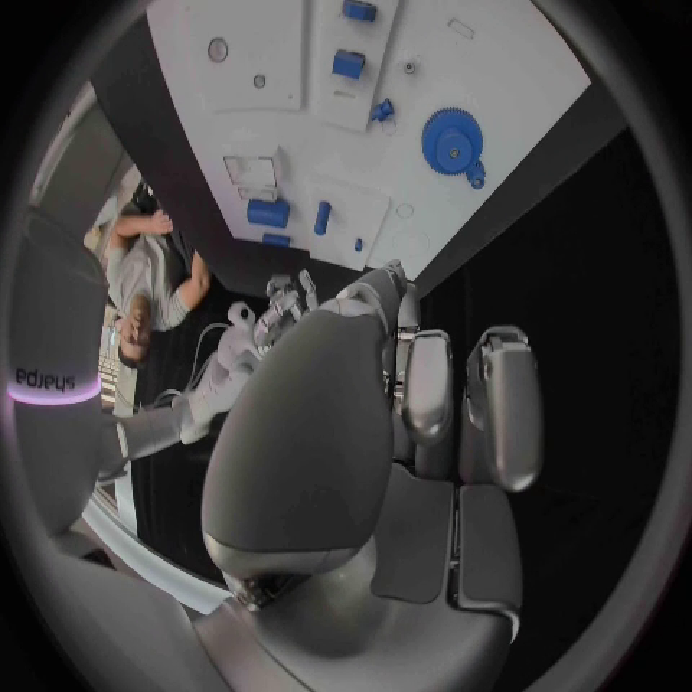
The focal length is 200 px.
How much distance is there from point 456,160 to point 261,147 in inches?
8.25

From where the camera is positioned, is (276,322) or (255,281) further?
(255,281)

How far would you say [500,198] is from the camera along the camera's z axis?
0.169 meters

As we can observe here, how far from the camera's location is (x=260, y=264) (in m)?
0.424

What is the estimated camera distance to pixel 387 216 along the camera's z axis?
24.7 cm

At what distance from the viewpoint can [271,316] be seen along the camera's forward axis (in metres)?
0.285

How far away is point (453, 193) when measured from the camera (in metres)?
0.188

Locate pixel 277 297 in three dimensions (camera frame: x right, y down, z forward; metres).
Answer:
(-0.116, -0.067, 0.305)

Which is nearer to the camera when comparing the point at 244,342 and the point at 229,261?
the point at 244,342

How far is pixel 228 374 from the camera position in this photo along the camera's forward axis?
13.55 inches

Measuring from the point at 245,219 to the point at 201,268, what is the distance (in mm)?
663

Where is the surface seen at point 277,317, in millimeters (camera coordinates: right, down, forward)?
(-110, -38, 292)

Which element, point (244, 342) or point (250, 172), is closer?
point (250, 172)

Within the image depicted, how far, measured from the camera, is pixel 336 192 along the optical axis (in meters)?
0.214

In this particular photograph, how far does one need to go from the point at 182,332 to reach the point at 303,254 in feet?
3.709

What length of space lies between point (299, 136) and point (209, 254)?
14.81 inches

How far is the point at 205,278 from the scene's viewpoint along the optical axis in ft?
2.466

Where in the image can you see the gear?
(450,142)
